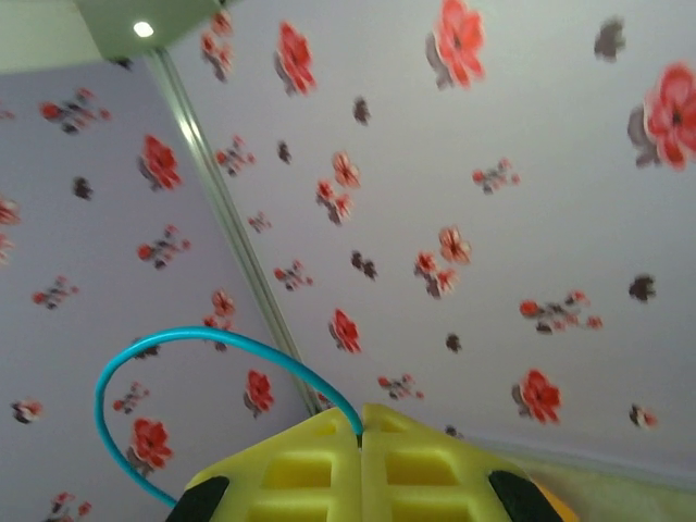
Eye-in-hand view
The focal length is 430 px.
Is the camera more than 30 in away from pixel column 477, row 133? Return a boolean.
False
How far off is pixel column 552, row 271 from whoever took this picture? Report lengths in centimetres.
Roughly 64.9 cm.
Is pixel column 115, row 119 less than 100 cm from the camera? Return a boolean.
True
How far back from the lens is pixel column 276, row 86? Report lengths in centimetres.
Roughly 79.4 cm.
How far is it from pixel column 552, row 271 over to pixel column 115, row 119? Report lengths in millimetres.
Roughly 854 mm.
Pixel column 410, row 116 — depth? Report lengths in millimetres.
Roughly 672 mm.
